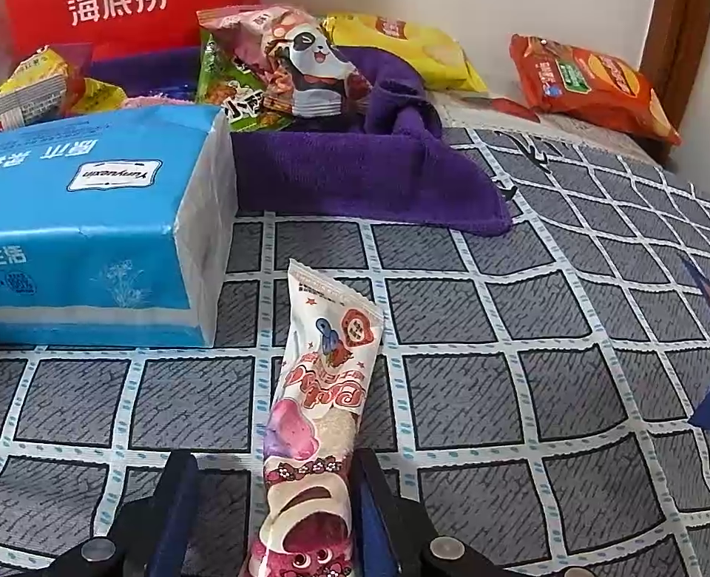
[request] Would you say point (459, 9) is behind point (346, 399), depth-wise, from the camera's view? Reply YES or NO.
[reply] YES
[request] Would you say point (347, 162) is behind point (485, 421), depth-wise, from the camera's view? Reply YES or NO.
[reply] YES
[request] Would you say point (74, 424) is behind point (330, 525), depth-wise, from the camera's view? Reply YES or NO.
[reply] YES
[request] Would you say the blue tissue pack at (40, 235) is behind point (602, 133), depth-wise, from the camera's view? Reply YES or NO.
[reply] NO
